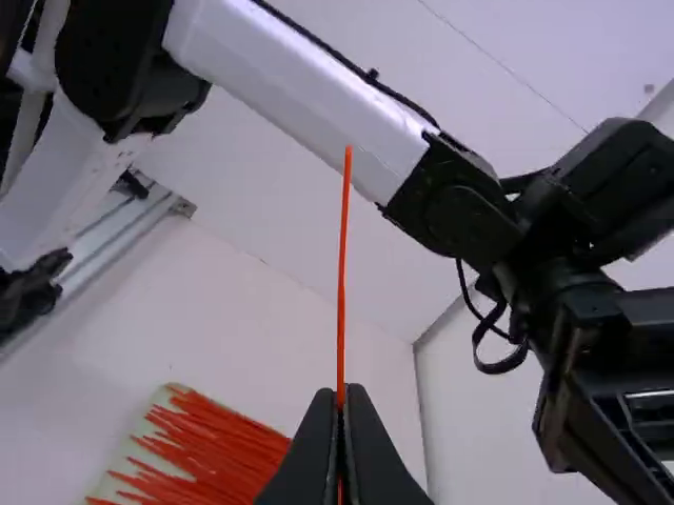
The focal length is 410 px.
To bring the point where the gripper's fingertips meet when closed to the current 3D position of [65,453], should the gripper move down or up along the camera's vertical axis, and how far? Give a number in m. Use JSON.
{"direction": "down", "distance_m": 0.187}

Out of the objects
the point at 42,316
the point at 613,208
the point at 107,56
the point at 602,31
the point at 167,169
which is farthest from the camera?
the point at 167,169

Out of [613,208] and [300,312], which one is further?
[300,312]

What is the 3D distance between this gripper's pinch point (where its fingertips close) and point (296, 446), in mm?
30

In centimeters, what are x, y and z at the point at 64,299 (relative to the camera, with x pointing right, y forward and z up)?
(-38.4, 57.4, -5.9)

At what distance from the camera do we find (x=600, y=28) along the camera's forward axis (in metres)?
0.692

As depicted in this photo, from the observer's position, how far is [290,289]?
3.084 feet

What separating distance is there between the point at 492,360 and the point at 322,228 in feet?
1.445

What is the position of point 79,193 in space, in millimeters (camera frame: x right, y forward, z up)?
(-211, 333, 52)

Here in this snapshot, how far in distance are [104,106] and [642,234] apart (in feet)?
1.092

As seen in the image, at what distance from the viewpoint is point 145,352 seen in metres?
0.614

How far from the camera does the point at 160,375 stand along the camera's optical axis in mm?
600

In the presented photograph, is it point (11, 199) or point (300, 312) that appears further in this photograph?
point (300, 312)

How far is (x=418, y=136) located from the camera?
9.24 inches

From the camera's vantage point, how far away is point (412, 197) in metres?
0.245

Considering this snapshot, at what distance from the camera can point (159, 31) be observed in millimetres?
247

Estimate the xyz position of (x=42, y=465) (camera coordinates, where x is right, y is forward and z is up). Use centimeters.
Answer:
(-32.0, 44.3, -22.5)

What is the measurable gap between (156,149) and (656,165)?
862 mm

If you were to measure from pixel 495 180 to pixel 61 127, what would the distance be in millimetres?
305

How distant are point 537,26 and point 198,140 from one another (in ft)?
2.163

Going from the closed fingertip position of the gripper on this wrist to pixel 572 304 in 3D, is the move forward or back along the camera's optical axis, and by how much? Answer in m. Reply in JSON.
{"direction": "forward", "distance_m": 0.085}

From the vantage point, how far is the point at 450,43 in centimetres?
72.0

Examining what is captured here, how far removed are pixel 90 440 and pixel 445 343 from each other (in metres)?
0.729

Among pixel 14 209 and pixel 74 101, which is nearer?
pixel 74 101

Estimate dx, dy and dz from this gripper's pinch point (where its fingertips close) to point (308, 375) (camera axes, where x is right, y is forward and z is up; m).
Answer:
(-0.057, 0.676, -0.185)

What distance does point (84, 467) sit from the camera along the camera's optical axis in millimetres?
462

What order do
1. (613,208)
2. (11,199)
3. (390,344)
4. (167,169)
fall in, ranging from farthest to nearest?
(390,344) → (167,169) → (11,199) → (613,208)
